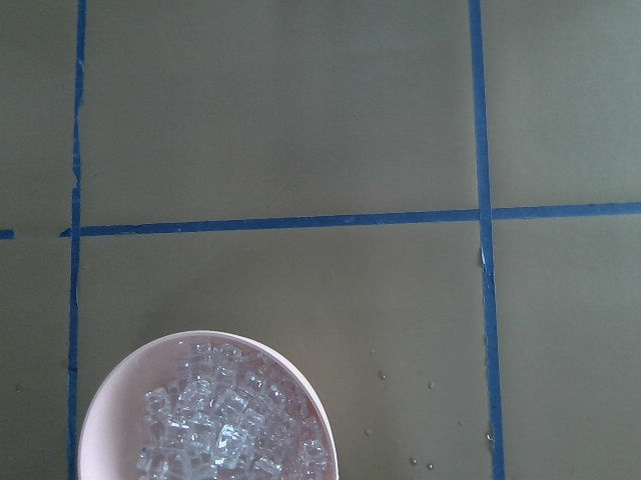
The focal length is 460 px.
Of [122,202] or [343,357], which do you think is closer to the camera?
[343,357]

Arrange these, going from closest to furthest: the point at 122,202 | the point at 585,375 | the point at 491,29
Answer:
the point at 585,375
the point at 491,29
the point at 122,202

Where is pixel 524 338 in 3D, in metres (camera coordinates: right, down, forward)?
(0.176, 0.087, 0.403)

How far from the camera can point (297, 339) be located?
0.434 meters

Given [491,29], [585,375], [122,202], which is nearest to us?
[585,375]

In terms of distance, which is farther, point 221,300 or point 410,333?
point 221,300

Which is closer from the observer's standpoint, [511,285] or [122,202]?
[511,285]

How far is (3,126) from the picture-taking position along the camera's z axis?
50.1cm

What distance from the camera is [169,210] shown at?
0.463 m

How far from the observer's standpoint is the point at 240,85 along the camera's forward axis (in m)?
0.461

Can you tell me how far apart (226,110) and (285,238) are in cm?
14.3

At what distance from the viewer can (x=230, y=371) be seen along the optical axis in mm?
398

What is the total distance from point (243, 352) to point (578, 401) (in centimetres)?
28.8

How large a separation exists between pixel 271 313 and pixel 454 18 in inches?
12.83

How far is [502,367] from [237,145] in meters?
0.320

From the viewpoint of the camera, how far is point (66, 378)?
46.8cm

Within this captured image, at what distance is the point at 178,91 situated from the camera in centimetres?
47.1

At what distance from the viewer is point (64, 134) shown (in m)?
0.489

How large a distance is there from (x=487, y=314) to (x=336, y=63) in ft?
0.898

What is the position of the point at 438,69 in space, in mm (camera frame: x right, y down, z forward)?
(108, -158, 431)

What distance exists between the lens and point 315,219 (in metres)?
0.439

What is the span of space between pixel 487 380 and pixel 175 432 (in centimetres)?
27.4

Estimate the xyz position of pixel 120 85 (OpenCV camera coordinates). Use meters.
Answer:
(-0.210, -0.160, 0.482)
